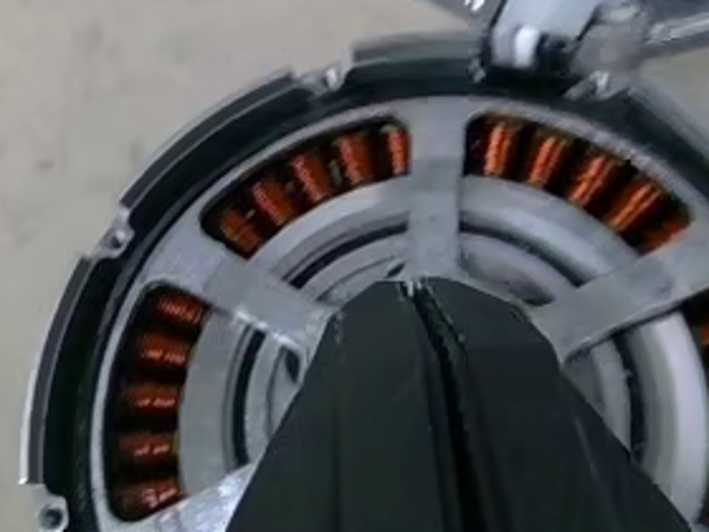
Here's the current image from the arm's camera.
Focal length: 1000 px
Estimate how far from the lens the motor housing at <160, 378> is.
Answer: Looks like 12.3 cm.
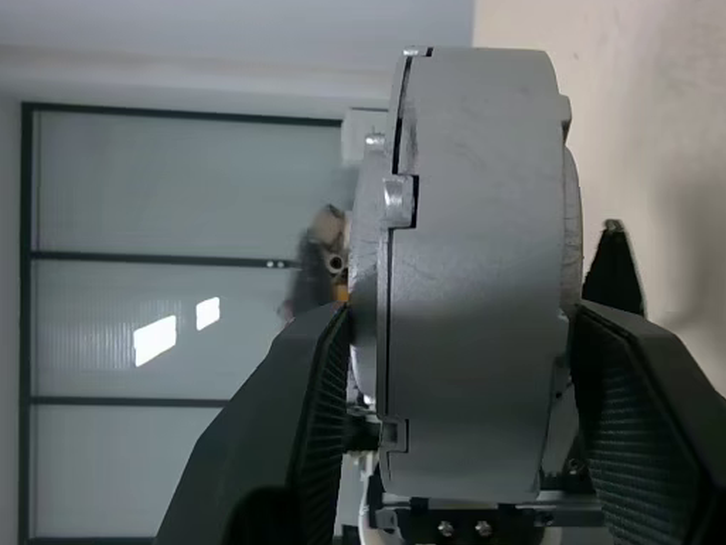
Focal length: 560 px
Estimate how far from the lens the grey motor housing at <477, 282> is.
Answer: Looks like 8.3 cm.
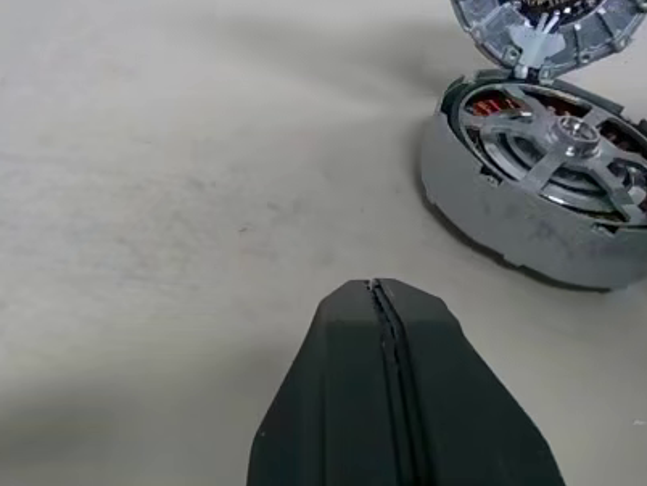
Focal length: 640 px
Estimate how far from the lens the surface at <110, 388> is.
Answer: Looks like 13.3 cm.
